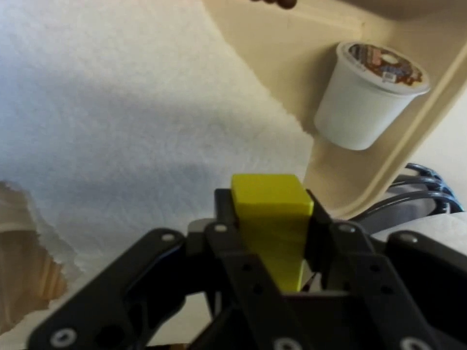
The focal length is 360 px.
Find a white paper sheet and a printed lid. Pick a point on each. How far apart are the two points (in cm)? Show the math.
White paper sheet: at (125, 107), depth: about 17.6 cm
Printed lid: at (386, 65), depth: about 18.0 cm
Difference across the image: about 13.2 cm
Depth difference = 18.0 - 17.6 = 0.4 cm
Straight-line distance = sqrt(difference across the image^2 + depth difference^2) = sqrt(13.2^2 + 0.4^2) = 13.2 cm
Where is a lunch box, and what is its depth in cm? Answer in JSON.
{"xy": [334, 182], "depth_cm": 24.1}
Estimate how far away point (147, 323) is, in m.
0.105
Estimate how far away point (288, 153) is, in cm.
20.9
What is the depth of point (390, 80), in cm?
17.4
